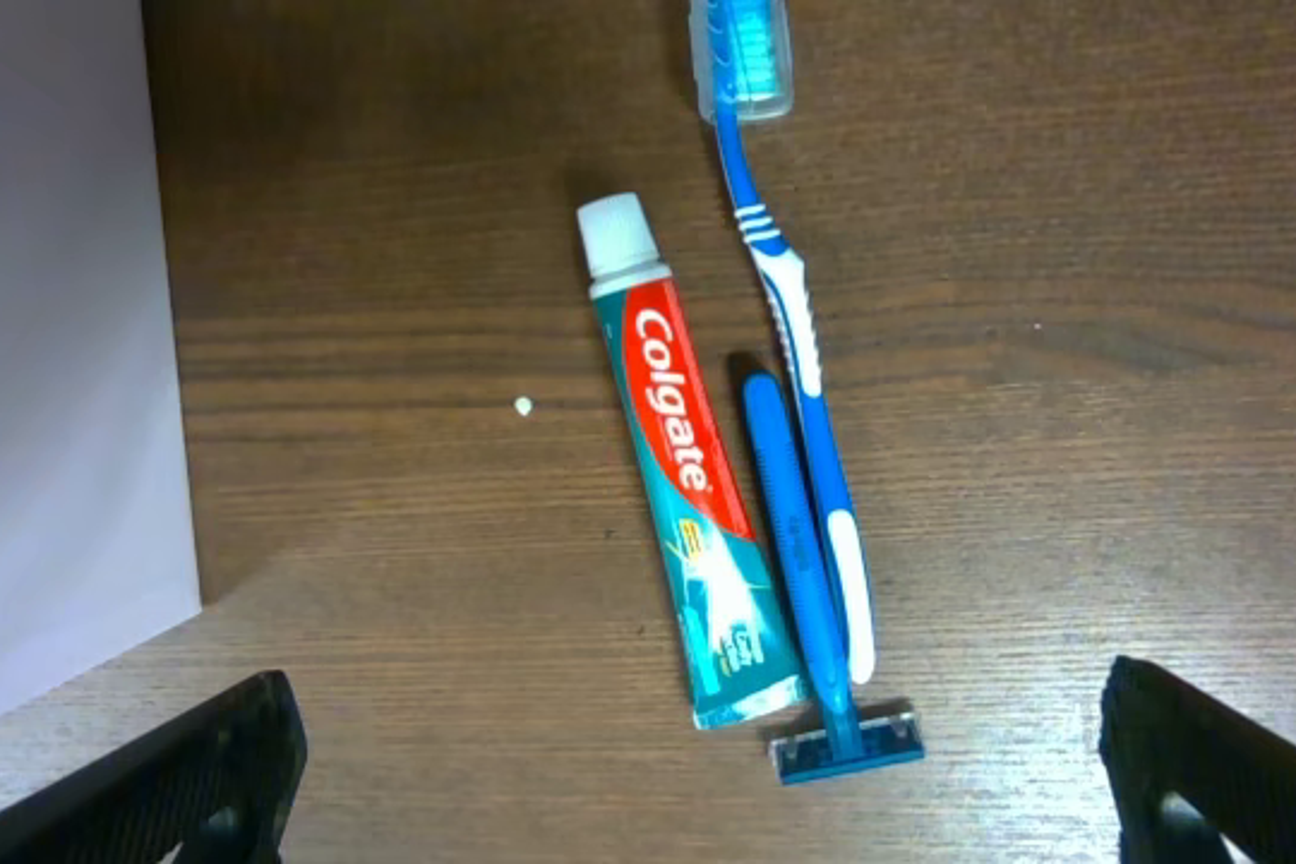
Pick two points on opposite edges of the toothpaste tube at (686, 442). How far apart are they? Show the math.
Actual size ≈ 14.1 cm
Edges: (626, 195), (753, 715)
Size in the image = √((753 - 626)² + (715 - 195)²) = 535 px
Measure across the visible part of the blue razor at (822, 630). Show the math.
Actual size ≈ 11.2 cm
Edges: (771, 374), (851, 772)
Size in the image = √((851 - 771)² + (772 - 374)²) = 406 px
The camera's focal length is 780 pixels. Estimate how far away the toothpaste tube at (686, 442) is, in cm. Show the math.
Distance = focal length × actual size / size in the image = 780 × 14.1 / 535 = 20.6 cm
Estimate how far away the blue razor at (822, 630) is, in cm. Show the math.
Distance = focal length × actual size / size in the image = 780 × 11.2 / 406 = 21.5 cm
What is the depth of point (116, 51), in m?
0.21
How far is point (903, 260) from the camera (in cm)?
20.6
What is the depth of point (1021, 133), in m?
0.20
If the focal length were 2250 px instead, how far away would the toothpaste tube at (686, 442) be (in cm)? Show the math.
Distance = focal length × actual size / size in the image = 2250 × 14.1 / 535 = 59.3 cm
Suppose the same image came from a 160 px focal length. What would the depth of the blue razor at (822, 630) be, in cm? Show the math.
Distance = focal length × actual size / size in the image = 160 × 11.2 / 406 = 4.4 cm
